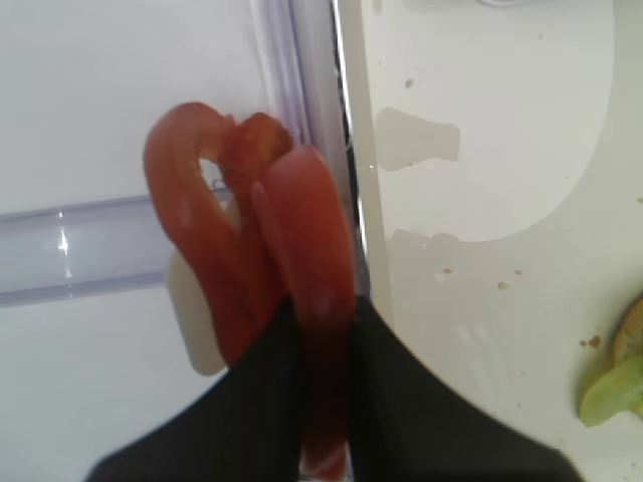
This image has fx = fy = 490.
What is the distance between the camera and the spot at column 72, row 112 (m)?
About 0.162 meters.
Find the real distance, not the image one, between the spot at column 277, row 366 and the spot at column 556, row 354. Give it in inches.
About 6.1 inches.
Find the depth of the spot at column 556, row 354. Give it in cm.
About 19.7 centimeters.
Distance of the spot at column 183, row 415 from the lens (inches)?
About 2.7 inches.
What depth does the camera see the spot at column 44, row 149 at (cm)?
About 16.6 centimeters.
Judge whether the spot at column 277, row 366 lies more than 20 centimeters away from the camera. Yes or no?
No.
